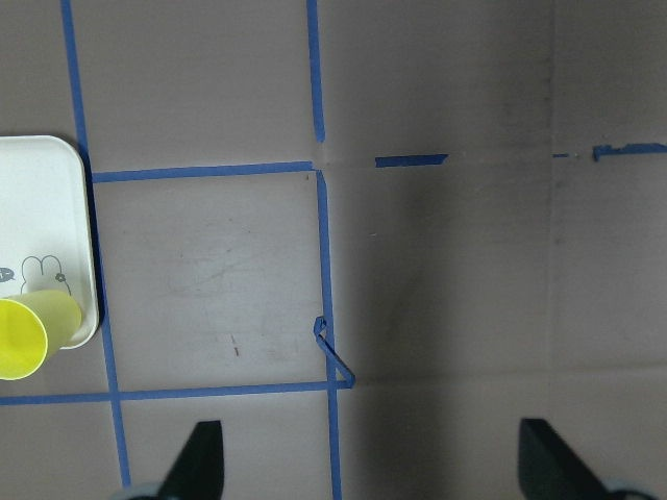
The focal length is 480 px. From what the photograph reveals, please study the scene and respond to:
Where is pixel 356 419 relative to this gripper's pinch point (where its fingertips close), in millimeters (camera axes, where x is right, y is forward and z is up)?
(9, 379, -132)

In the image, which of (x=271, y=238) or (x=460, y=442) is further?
(x=460, y=442)

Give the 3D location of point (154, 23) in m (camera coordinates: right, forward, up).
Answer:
(-0.179, 0.469, 0.221)

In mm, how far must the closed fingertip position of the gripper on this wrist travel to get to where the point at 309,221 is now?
355

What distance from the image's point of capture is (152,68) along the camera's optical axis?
0.476 meters

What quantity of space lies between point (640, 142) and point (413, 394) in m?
0.355

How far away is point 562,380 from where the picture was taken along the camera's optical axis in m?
0.533

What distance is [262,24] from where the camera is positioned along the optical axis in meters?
0.470

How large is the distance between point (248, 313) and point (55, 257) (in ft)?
0.684

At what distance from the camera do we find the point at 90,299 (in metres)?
0.509

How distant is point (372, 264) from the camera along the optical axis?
0.510 metres

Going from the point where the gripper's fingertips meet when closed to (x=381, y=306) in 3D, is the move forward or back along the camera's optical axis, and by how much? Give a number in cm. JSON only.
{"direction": "forward", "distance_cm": 35.7}

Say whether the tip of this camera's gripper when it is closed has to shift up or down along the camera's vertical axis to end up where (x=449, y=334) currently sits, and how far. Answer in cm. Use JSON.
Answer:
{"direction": "down", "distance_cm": 3.5}

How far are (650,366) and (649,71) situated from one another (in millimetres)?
314

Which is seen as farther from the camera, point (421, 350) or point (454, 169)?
point (421, 350)

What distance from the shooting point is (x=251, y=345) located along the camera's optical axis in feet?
1.720

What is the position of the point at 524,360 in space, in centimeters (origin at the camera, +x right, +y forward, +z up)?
(20.5, 52.9, -12.3)

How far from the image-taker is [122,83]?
0.478 meters

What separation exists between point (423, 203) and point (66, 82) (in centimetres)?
37.9

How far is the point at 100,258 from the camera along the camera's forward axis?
0.507 metres

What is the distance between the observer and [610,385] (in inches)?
21.07

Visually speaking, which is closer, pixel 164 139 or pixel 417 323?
pixel 164 139

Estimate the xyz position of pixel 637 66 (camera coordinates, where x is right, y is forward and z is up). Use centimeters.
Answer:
(29.9, 47.9, 18.3)

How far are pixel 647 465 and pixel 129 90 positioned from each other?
70.0 cm

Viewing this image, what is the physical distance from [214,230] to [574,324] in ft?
1.311
